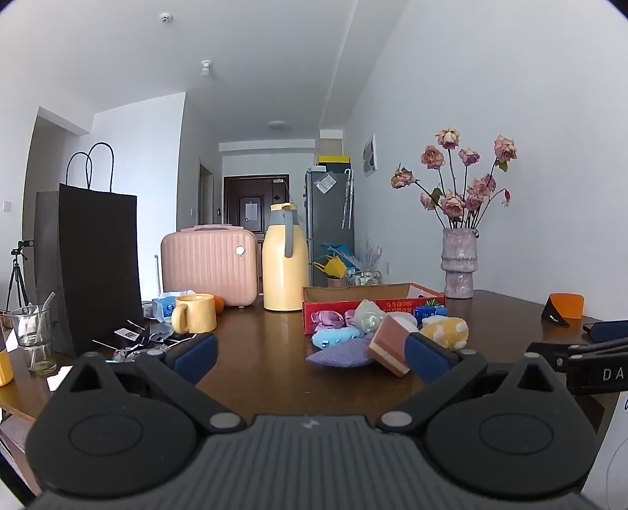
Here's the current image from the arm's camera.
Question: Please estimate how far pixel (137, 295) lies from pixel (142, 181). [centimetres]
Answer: 274.7 centimetres

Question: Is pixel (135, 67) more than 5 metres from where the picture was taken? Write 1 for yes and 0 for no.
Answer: 0

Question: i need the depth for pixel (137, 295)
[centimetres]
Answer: 62.2 centimetres

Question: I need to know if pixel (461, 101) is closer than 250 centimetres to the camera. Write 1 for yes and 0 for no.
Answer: 1

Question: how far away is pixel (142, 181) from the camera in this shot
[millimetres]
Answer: 2750 millimetres

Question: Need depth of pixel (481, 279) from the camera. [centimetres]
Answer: 108.6 centimetres

